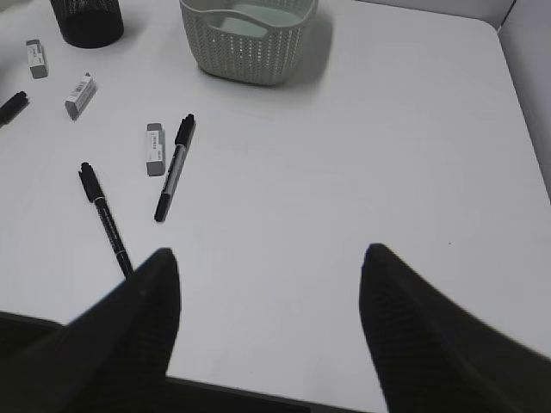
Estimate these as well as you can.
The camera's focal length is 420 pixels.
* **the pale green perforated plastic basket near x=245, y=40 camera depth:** 457 mm.
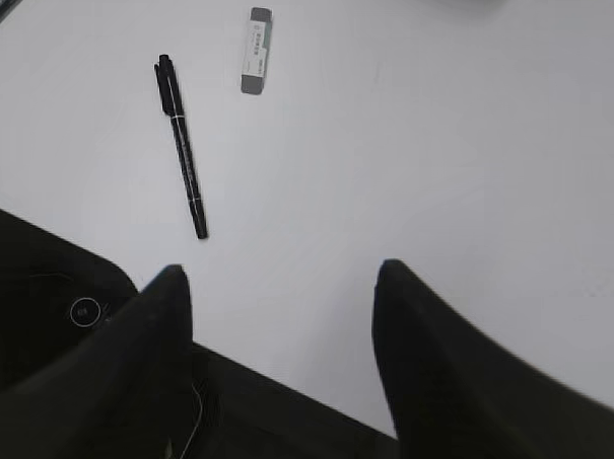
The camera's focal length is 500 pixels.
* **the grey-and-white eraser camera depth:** 370 mm.
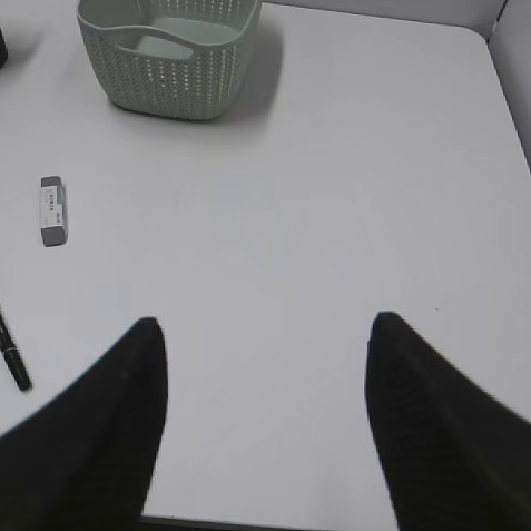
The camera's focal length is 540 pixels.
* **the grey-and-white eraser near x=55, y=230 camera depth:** 405 mm.
